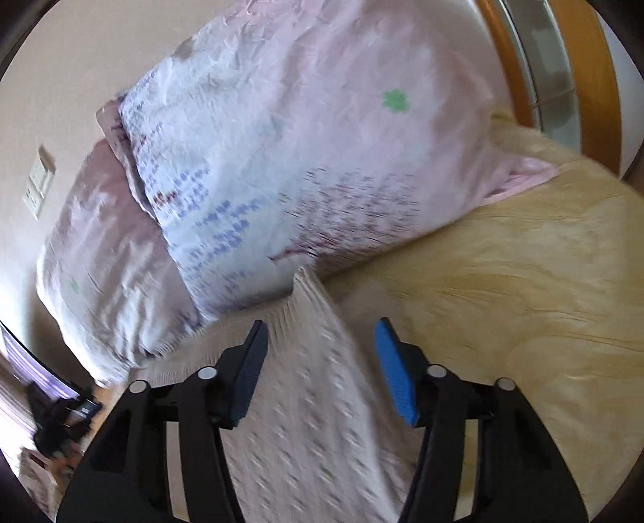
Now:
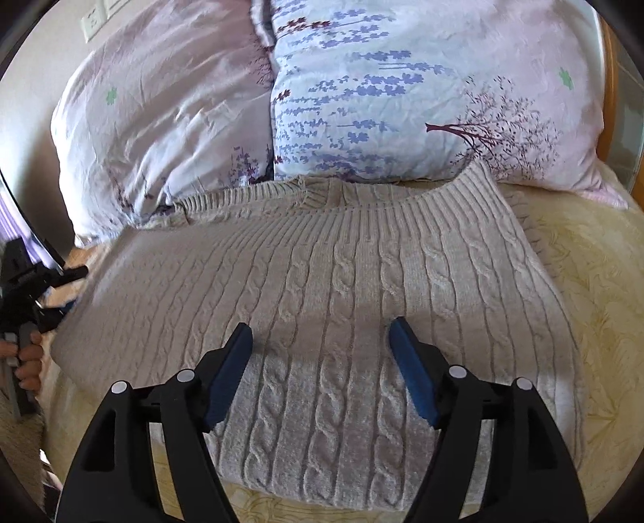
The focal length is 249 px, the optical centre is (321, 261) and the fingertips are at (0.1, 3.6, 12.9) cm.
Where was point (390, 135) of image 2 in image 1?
[251, 278]
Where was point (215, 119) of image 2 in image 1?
[149, 291]
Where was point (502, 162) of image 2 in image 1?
[357, 249]
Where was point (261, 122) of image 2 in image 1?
[178, 285]
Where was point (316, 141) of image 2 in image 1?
[210, 299]
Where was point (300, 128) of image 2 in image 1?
[197, 291]
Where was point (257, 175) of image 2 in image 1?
[194, 323]
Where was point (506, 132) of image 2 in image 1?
[342, 224]
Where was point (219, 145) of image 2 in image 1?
[160, 309]
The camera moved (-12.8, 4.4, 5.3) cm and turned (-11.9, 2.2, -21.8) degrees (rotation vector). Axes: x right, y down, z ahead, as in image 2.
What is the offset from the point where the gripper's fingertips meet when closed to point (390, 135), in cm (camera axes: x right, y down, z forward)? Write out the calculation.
Match in image 1: (251, 278)
Lens distortion: too large to triangulate
Estimated depth ≈ 18.0 cm
Right of the camera ≈ 5.7 cm
Down from the camera ≈ -10.4 cm
From the fingertips = (right, down, depth) - fingertips = (5.7, -10.4, 18.0) - (0.1, 3.6, 12.9) = (5.6, -14.0, 5.1) cm
Would closing now pinch that exact spot? no
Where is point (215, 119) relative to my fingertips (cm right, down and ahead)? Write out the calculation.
Match in image 1: (149, 291)
Lens distortion: too large to triangulate
Estimated depth ≈ 22.3 cm
Right of the camera ≈ -11.7 cm
Down from the camera ≈ -15.7 cm
From the fingertips = (right, down, depth) - fingertips = (-11.7, -15.7, 22.3) - (0.1, 3.6, 12.9) = (-11.8, -19.3, 9.4) cm
Would closing now pinch that exact spot? no
